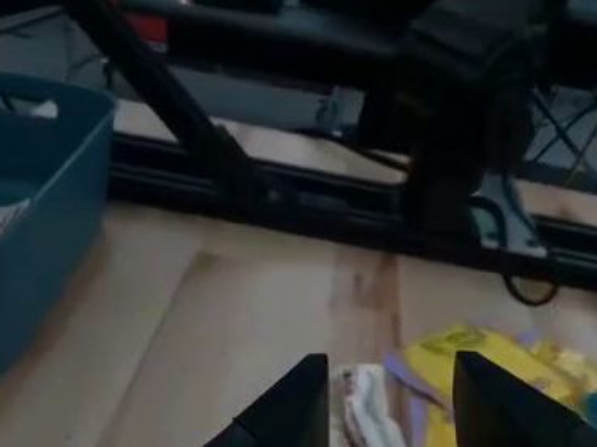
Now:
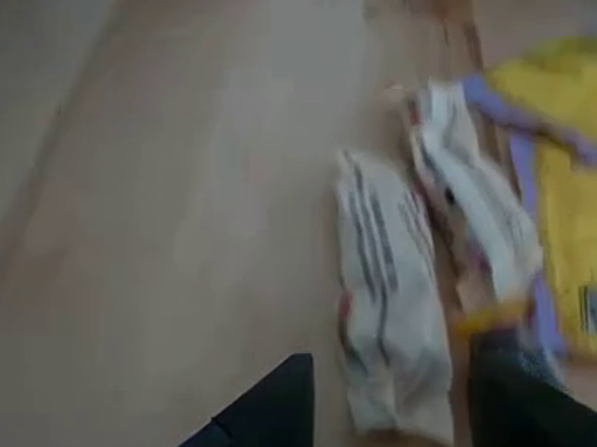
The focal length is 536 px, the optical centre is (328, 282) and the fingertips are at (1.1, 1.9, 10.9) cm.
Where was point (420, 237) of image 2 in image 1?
out of view
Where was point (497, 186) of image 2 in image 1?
[392, 436]
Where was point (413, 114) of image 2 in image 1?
[347, 385]
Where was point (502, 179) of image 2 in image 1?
[397, 430]
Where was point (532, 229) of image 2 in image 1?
out of view
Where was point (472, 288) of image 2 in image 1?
out of view
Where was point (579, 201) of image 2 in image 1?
[446, 444]
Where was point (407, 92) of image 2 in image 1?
[345, 369]
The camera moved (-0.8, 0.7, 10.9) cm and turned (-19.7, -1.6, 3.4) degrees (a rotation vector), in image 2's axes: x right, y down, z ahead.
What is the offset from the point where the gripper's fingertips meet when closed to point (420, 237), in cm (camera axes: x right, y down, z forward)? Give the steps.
Same point in image 1: out of view, so can't triangulate
Depth ≈ 13.2 cm
Right of the camera = (x − centre x) × depth ÷ focal length = (420 − 328) × 13.2 ÷ 536 = 2.3 cm
Down from the camera = (y − centre y) × depth ÷ focal length = (237 − 282) × 13.2 ÷ 536 = -1.1 cm
From the fingertips = (right, down, depth) − fingertips = (2.3, -1.1, 13.2) − (1.1, 1.9, 10.9) = (1.2, -3.0, 2.3) cm
Between the fingers? no
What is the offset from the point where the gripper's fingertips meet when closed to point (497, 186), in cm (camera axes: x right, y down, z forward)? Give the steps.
Same point in image 1: (392, 436)
Lens distortion: small
Corrected for the turn = (392, 436) rotated by (19.7, 1.6, -3.4) degrees = (408, 244)
Disparity in x = 408 − 497 = -89 px
Pixels from centre = 408 − 328 = 80 px
Depth = (focal length × move right − pixels from centre × move ahead) ÷ disparity = (536 × (-0.8) − 80 × 10.9) ÷ (-89) = (-428.8 − 872) ÷ (-89) = -1300.8 ÷ (-89) = 14.6 cm
Right of the camera = (x − centre x) × depth ÷ focal length = (497 − 328) × 14.6 ÷ 536 = 4.6 cm
Down from the camera = (y − centre y) × depth ÷ focal length = (186 − 282) × 14.6 ÷ 536 = -2.6 cm
From the fingertips = (right, down, depth) − fingertips = (4.6, -2.6, 14.6) − (1.1, 1.9, 10.9) = (3.5, -4.5, 3.7) cm
Between the fingers? no
